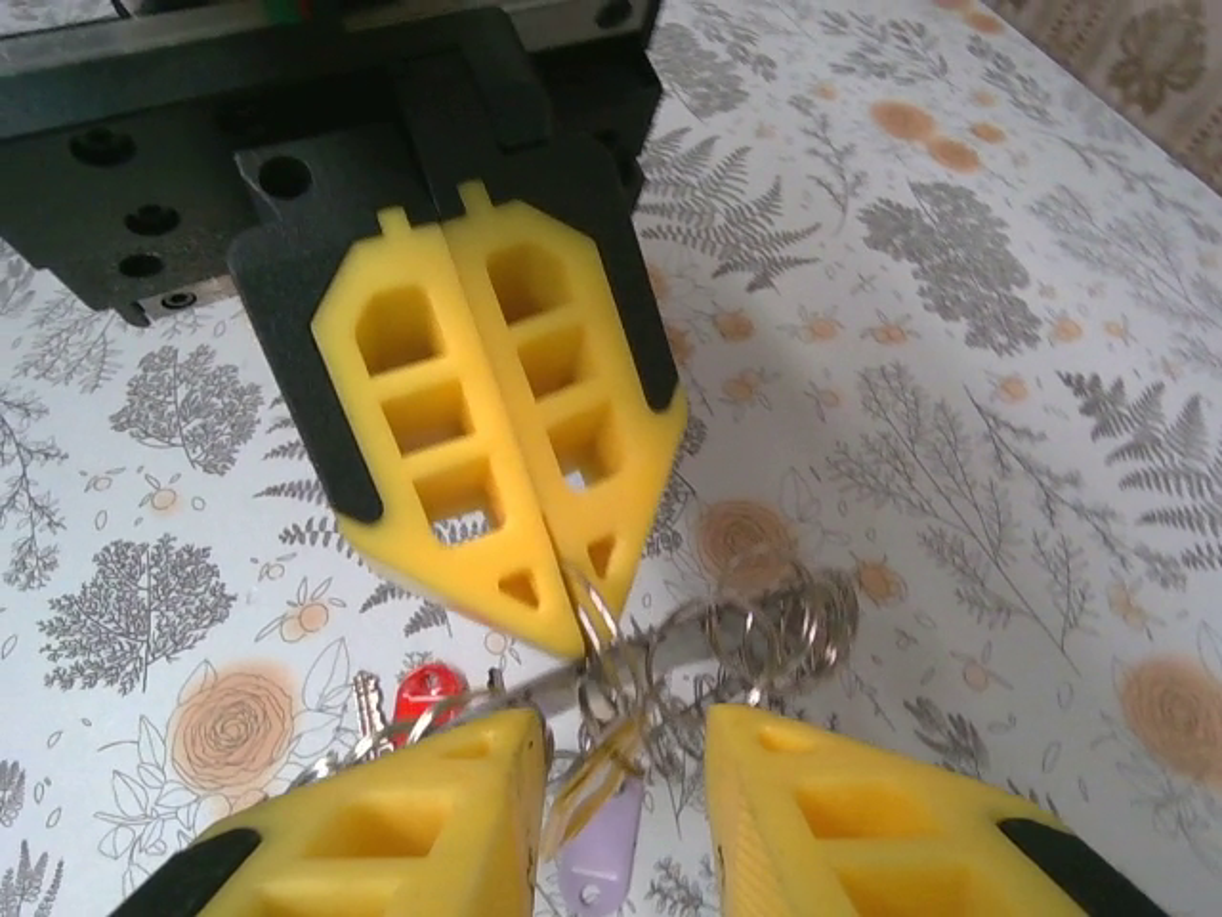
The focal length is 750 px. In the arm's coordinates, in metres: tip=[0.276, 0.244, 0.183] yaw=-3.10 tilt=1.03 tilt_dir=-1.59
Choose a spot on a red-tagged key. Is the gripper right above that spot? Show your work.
Red-tagged key: pixel (424, 690)
Spot straight below the gripper: (570, 868)
Offset right in the picture: about -0.052 m
Offset up in the picture: about 0.055 m
Picture right, in the arm's axes = (cos(yaw), sin(yaw)) = (cos(-3.10), sin(-3.10)) = (-0.999, -0.042)
Picture up, in the arm's axes = (-sin(yaw), cos(yaw)) = (0.042, -0.999)
Move = offset right * picture right + offset up * picture up = -0.052 * (-0.999, -0.042) + 0.055 * (0.042, -0.999) = (0.054, -0.053) m
Goal = tip + move = (0.276, 0.244) + (0.054, -0.053) = (0.330, 0.191) m
Length of the move = sqrt(0.054^2 + (-0.053)^2) = 0.076 m
Lined up (within 0.02 m)? 0.076 >= 0.02, so no
